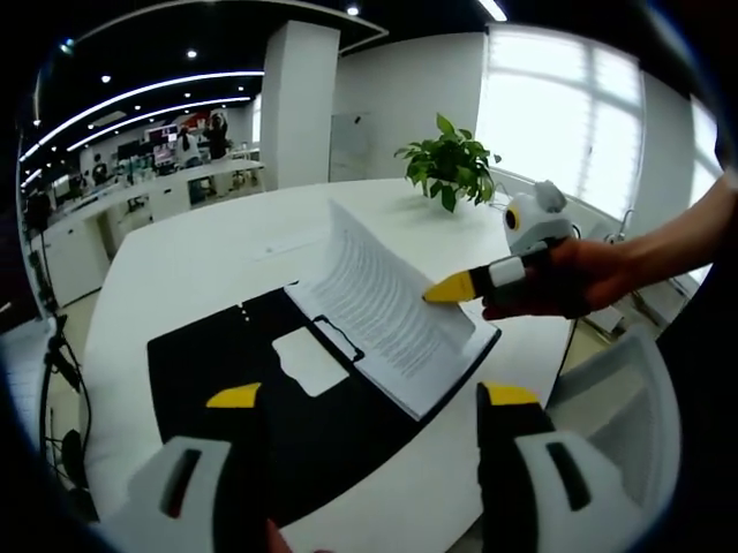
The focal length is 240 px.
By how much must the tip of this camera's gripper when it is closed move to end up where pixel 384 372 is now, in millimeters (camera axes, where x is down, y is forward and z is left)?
(58, 163, -12)

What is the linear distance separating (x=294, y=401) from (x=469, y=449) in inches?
8.04

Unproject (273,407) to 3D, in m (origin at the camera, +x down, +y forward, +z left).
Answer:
(0.147, 0.228, 0.110)

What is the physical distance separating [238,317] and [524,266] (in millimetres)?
391

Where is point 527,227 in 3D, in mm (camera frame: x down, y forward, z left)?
(-51, 213, -162)

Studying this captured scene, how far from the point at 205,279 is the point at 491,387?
1.669 ft

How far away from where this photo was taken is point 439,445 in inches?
8.14

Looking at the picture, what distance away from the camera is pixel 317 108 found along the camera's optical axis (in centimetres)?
238.3

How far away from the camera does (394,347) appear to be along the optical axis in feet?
1.03

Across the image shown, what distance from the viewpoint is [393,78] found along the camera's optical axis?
93.19 inches

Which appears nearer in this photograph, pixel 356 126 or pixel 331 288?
pixel 331 288

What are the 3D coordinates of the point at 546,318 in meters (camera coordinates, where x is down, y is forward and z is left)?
(0.086, 0.398, -0.355)

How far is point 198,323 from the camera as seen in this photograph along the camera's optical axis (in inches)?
12.38

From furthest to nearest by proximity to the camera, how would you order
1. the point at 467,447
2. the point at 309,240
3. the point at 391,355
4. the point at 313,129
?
the point at 313,129
the point at 309,240
the point at 391,355
the point at 467,447

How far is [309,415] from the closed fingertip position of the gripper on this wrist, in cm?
16.2

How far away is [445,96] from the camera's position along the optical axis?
6.765 feet

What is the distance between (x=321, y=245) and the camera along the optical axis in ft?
1.87

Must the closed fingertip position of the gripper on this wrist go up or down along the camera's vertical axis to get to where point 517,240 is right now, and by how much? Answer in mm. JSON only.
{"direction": "up", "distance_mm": 99}

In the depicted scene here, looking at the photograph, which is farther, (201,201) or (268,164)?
(201,201)

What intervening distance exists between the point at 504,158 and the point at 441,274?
2.25 meters

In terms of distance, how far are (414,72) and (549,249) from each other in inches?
124.72

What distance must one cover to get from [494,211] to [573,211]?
4.559 feet

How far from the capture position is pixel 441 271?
51.7cm

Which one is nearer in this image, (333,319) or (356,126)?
(333,319)

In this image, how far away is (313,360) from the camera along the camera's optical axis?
290 millimetres

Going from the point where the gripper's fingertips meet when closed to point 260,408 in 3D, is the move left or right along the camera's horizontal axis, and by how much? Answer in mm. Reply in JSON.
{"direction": "left", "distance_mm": 49}

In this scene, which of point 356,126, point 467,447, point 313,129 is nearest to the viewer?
point 467,447
